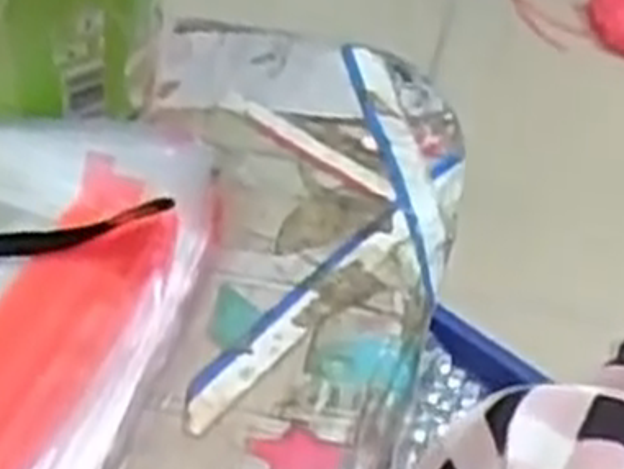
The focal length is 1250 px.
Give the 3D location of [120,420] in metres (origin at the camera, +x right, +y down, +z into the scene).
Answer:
(-0.060, 0.058, 0.406)

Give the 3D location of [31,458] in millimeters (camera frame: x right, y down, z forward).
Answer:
(-83, 66, 387)

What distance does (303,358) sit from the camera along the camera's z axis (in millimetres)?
431

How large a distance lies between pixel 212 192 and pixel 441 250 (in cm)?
9.1

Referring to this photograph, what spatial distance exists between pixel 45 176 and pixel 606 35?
162.8 cm

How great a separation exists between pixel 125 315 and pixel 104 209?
3.9cm

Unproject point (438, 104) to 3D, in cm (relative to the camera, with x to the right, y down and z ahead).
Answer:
(5.4, -5.6, 53.7)

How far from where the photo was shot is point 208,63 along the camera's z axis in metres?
0.562

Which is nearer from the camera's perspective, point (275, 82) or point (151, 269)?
point (151, 269)

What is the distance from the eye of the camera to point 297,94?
55.2cm

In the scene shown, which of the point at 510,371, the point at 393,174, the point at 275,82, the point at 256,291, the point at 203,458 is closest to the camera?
the point at 203,458

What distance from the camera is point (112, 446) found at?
40.1cm

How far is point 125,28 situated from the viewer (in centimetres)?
49.9

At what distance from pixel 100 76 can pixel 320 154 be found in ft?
0.305

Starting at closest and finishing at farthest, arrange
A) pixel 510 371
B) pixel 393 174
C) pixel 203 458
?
pixel 203 458, pixel 393 174, pixel 510 371

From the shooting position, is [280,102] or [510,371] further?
[510,371]

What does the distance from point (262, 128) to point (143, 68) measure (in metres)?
0.055

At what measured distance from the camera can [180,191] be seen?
0.446 meters

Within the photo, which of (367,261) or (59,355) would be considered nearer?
(59,355)

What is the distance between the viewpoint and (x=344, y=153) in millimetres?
519

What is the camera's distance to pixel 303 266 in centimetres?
46.5

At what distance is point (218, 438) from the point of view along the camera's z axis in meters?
0.408

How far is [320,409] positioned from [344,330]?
0.036 metres
